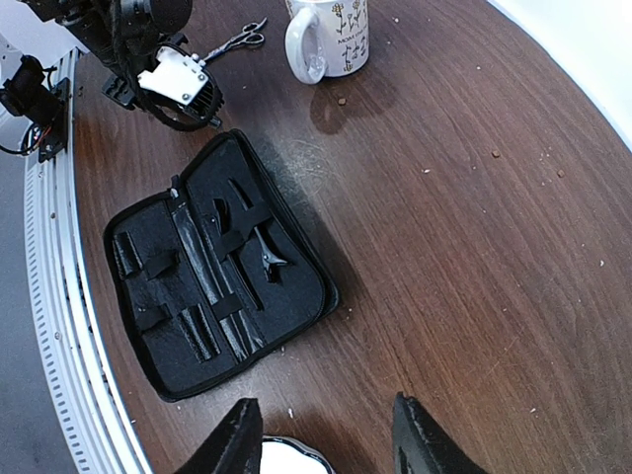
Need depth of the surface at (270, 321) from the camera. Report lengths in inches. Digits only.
11.5
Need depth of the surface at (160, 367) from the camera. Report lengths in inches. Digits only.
11.3
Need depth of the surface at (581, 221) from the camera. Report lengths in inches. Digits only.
11.5
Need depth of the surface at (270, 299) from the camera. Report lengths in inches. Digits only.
11.6
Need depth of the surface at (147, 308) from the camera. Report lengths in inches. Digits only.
12.1
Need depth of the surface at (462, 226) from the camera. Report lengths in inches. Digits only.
12.2
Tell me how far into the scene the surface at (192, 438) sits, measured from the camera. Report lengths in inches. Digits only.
11.1
